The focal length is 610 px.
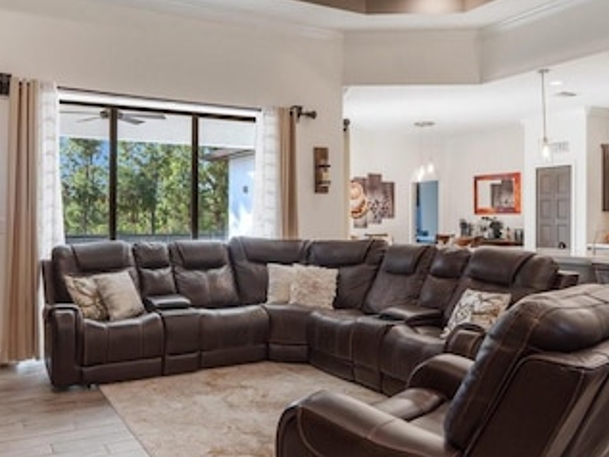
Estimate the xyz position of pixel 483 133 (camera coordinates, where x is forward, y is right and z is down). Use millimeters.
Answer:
(10653, 3073, -1632)

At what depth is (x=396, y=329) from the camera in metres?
4.22

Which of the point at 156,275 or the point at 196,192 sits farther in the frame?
the point at 196,192

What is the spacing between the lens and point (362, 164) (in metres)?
10.7

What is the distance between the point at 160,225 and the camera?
234 inches

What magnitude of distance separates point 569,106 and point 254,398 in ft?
21.5

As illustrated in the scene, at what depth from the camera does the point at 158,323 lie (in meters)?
4.46

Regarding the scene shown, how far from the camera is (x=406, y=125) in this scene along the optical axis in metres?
9.77

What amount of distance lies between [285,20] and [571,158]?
5005 mm

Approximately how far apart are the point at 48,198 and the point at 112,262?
845 millimetres

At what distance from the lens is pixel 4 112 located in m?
4.91

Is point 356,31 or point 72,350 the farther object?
point 356,31

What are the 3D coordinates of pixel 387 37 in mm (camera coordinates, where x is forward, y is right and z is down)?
(6563, 872, -2032)

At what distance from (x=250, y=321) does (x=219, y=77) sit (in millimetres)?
2468

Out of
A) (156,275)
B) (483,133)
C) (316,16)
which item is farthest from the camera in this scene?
(483,133)

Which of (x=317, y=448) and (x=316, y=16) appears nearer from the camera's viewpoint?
(x=317, y=448)

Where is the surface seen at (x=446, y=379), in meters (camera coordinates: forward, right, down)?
(2.51, 0.58, 0.63)

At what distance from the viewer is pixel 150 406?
12.5 feet

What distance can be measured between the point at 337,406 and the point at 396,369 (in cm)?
221

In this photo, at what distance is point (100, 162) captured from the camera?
5.65m

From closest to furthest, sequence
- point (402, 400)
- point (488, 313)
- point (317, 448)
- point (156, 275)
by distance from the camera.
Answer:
point (317, 448), point (402, 400), point (488, 313), point (156, 275)

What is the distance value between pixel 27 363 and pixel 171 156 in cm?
234

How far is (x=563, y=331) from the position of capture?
1540mm
